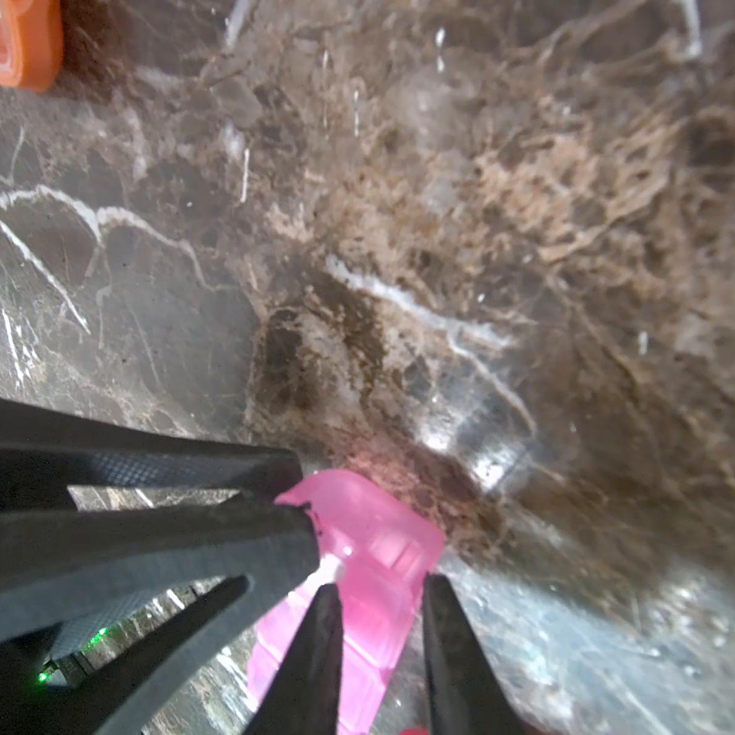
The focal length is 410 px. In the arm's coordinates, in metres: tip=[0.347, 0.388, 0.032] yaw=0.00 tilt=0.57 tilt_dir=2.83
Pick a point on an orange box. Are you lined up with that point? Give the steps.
Orange box: pixel (23, 37)
Where the gripper would land: (385, 599)
Error right in the image ~ -0.120 m
Error up in the image ~ 0.125 m
Image right, in the arm's axes = (cos(yaw), sin(yaw)) = (cos(0.00), sin(0.00)) = (1.000, 0.000)
Image up, in the arm's axes = (-sin(yaw), cos(yaw)) = (0.000, 1.000)
Move = error right * image right + error up * image up = -0.120 * (1.000, 0.000) + 0.125 * (0.000, 1.000) = (-0.120, 0.125) m
Target = tip + move = (0.347, 0.388) + (-0.120, 0.125) = (0.227, 0.513) m
Distance to move = sqrt((-0.120)**2 + 0.125**2) = 0.173 m
Lined up (within 0.02 m)? 0.173 >= 0.02, so no
